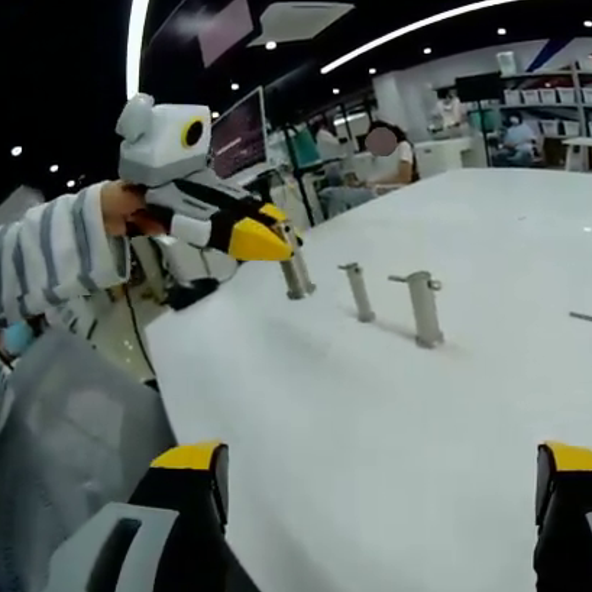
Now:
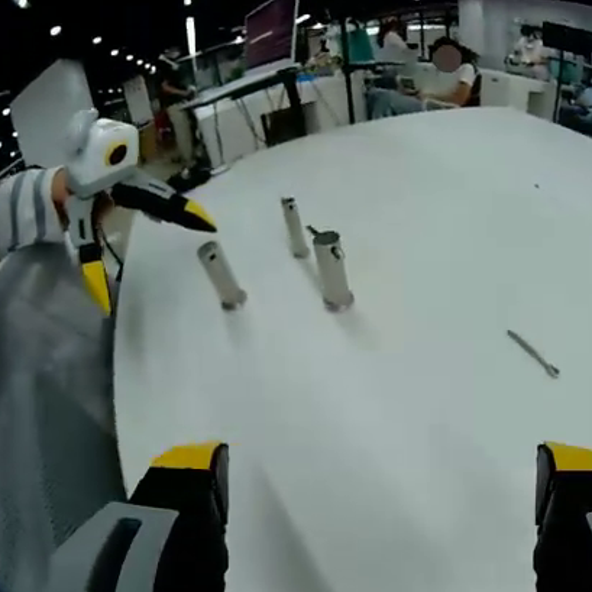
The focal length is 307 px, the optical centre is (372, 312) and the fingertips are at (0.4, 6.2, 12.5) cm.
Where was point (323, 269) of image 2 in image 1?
[417, 307]
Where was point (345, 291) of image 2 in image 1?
[435, 328]
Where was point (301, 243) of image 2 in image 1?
[364, 306]
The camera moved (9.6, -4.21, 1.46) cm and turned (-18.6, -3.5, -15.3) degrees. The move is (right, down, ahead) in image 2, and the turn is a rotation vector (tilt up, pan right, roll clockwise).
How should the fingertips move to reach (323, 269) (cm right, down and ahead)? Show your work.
Match in image 1: (417, 307)
Lens distortion: small
Without the rotation = (417, 307) rotated by (18.6, 3.5, 15.3) degrees = (453, 220)
Disparity in x = 453 - 323 = 130 px
Pixels from centre = 453 - 372 = 81 px
Depth = (focal length * move right - pixels from centre * move ahead) / disparity = (307 * 9.6 - 81 * 1.46) / 130 = (2947.2 - 118.26) / 130 = 2828.94 / 130 = 21.8 cm
Right of the camera = (x - centre x) * depth / focal length = (323 - 372) * 21.8 / 307 = -3.5 cm
Down from the camera = (y - centre y) * depth / focal length = (269 - 312) * 21.8 / 307 = -3.1 cm
Offset = (right, down, depth) - fingertips = (-3.5, -3.1, 21.8) - (0.4, 6.2, 12.5) = (-3.9, -9.3, 9.3) cm
Between the fingers? no
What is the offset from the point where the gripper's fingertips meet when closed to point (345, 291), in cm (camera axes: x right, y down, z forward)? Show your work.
Match in image 1: (435, 328)
Lens distortion: small
Without the rotation = (435, 328) rotated by (18.6, 3.5, 15.3) degrees = (464, 247)
Disparity in x = 464 - 345 = 119 px
Pixels from centre = 464 - 372 = 92 px
Depth = (focal length * move right - pixels from centre * move ahead) / disparity = (307 * 9.6 - 92 * 1.46) / 119 = (2947.2 - 134.32) / 119 = 2812.88 / 119 = 23.6 cm
Right of the camera = (x - centre x) * depth / focal length = (345 - 372) * 23.6 / 307 = -2.1 cm
Down from the camera = (y - centre y) * depth / focal length = (291 - 312) * 23.6 / 307 = -1.6 cm
Offset = (right, down, depth) - fingertips = (-2.1, -1.6, 23.6) - (0.4, 6.2, 12.5) = (-2.5, -7.8, 11.1) cm
Between the fingers? no
